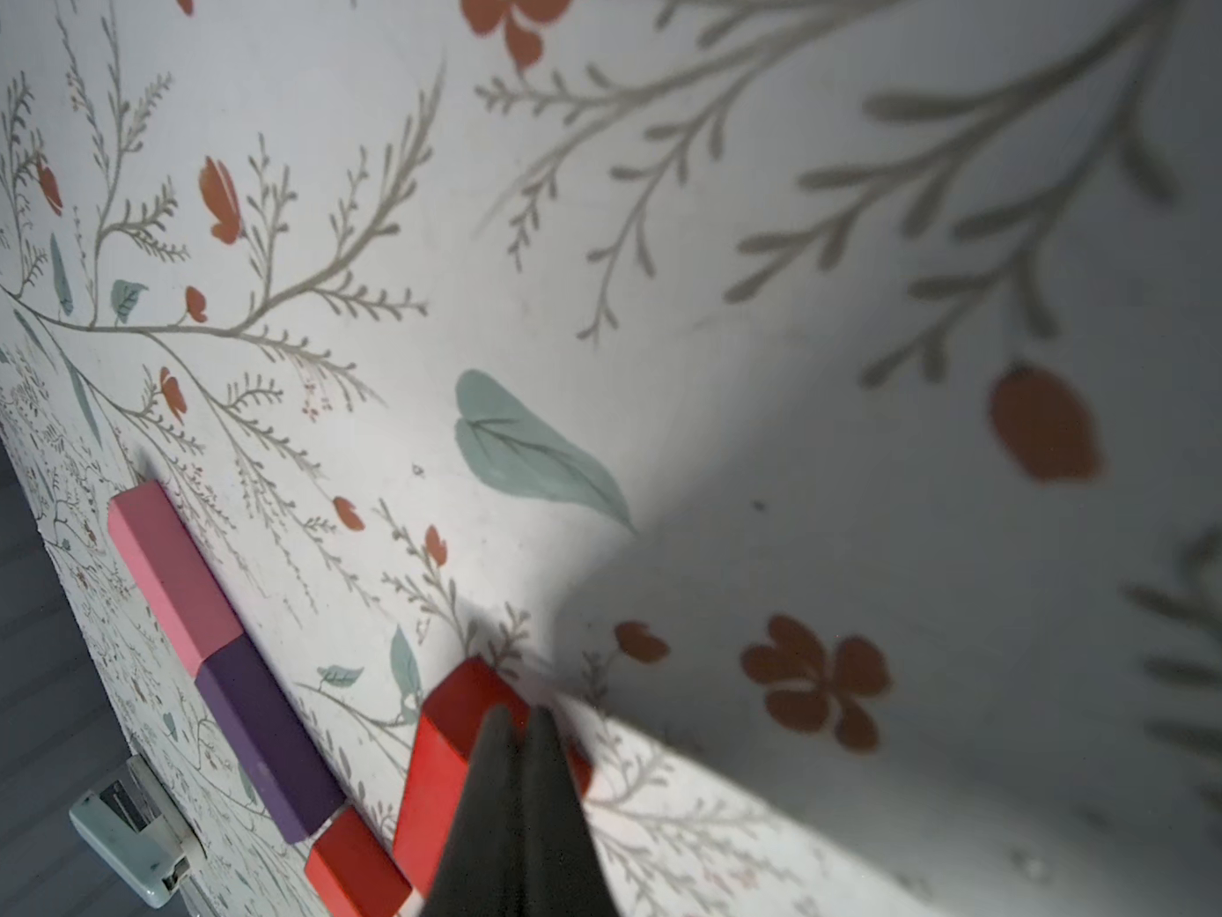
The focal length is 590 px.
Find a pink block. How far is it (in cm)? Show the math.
Position in the image: (143, 524)
Edges: (125, 492), (215, 650)
Size in pixels = √((215 - 125)² + (650 - 492)²) = 182 px
True size ≈ 5.9 cm
Distance from the camera = focal length × true size / size in pixels = 590 × 5.9 / 182 = 19.1 cm
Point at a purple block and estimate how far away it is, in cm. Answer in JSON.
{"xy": [261, 726], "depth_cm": 18.8}
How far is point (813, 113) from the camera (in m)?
0.052
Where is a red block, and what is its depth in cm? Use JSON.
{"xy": [455, 707], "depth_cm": 10.7}
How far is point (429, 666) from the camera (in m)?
0.128
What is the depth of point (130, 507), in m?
0.200
